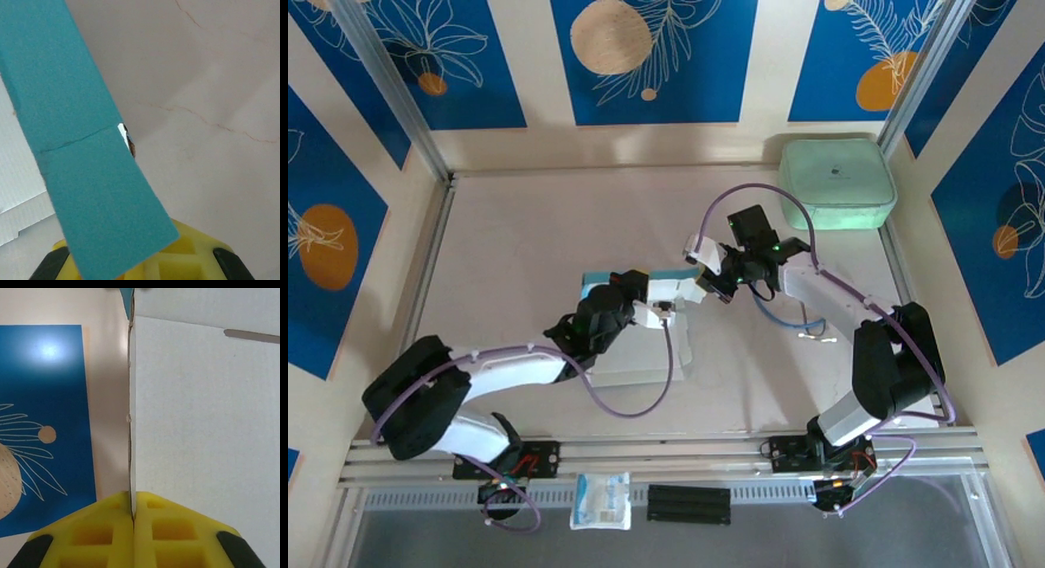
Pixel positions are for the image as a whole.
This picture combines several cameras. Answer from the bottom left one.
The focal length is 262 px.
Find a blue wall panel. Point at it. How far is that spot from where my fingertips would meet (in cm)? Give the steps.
Where the fingertips would meet: at (135, 505), depth ~ 9.4 cm
Blue wall panel: at (5, 435), depth ~ 51.4 cm
Forward = object depth - fingertip depth = 51.4 - 9.4 = 42.0 cm
Right of the fingertips ~ -25.0 cm
Down from the fingertips ~ 1.9 cm
Distance = sqrt(forward**2 + right**2 + down**2) = sqrt(42.0**2 + (-25.0)**2 + 1.9**2) = 48.9 cm
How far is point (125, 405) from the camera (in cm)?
57.2
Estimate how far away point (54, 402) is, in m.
0.539
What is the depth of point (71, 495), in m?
0.538
